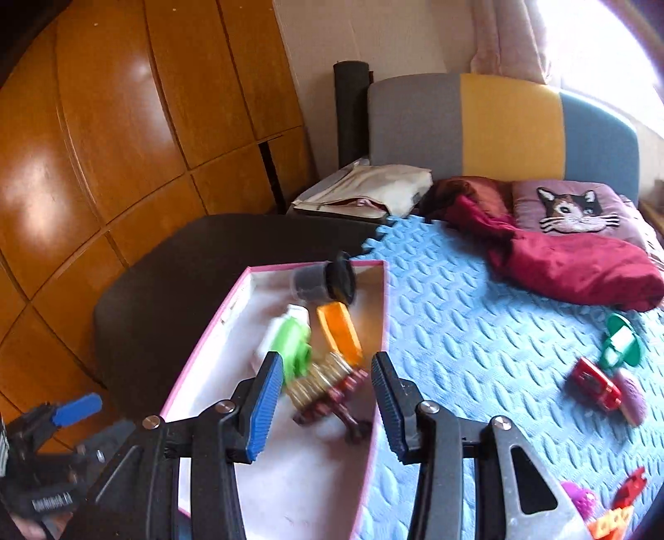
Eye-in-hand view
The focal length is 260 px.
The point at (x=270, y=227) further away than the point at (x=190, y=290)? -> yep
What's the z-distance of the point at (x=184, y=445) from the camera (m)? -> Approximately 0.063 m.
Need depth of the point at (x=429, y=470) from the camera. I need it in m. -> It's about 0.049 m away.
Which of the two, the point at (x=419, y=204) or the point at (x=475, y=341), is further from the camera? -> I think the point at (x=419, y=204).
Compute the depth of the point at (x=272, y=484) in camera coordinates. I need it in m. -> Around 0.156 m.
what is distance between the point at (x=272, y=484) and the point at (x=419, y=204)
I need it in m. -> My estimate is 0.686 m.
